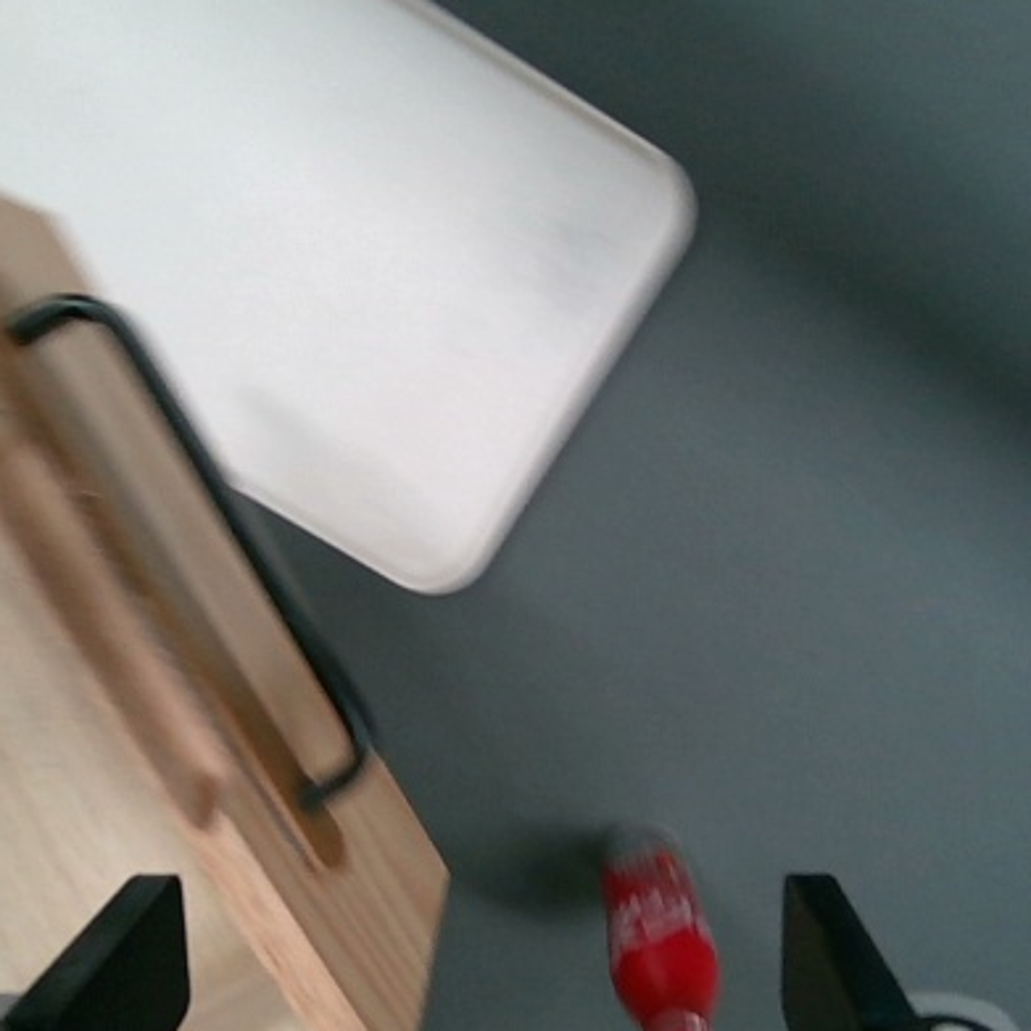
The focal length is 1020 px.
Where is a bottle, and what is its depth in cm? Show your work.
Location: (663, 955)
Edges: (613, 973), (718, 965)
Size in the image = sqrt((718 - 613)^2 + (973 - 965)^2) = 105 px
Physical size ≈ 4.9 cm
Depth = focal length * physical size / size in the image = 1020 * 4.9 / 105 = 47.6 cm
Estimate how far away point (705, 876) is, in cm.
59.7
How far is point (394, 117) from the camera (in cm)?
52.9
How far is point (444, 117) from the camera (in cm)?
52.9
